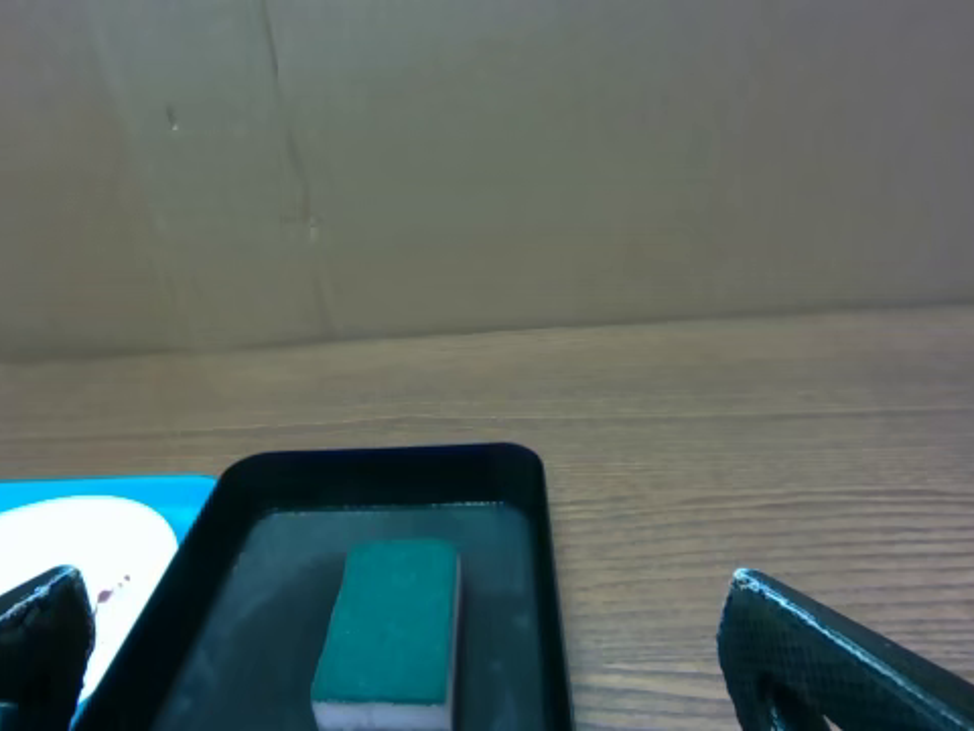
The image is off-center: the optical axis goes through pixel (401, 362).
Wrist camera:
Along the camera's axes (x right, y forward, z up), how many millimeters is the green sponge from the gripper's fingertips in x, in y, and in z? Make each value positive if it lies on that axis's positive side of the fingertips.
[-8, 166, -92]

